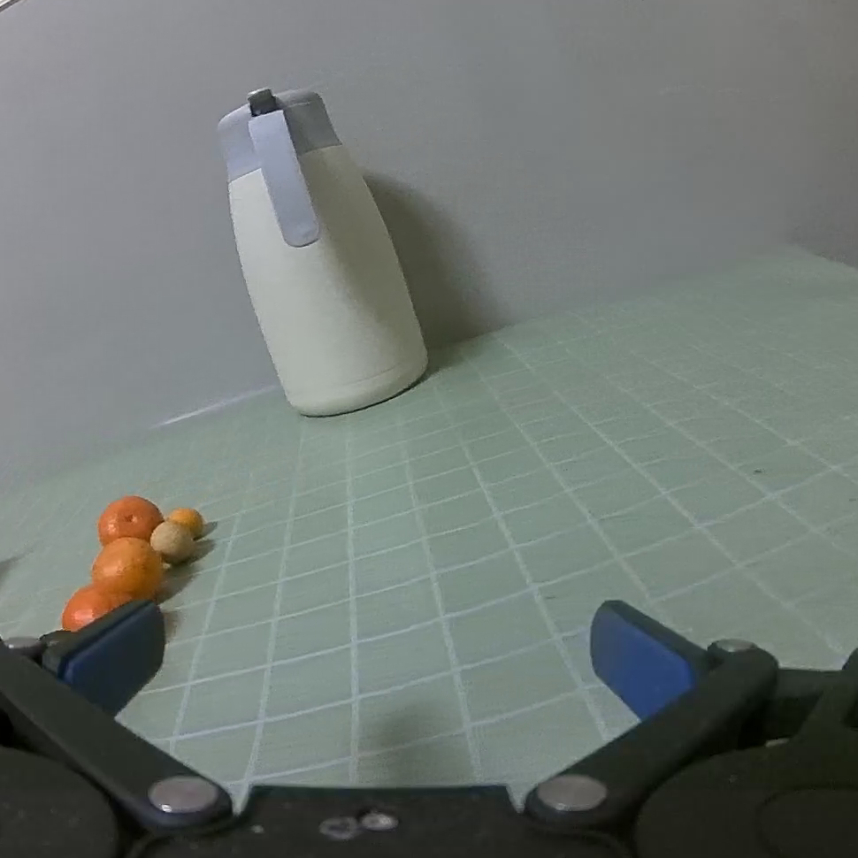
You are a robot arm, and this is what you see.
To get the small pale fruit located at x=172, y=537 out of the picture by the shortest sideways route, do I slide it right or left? left
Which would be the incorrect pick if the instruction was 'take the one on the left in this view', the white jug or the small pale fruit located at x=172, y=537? the white jug
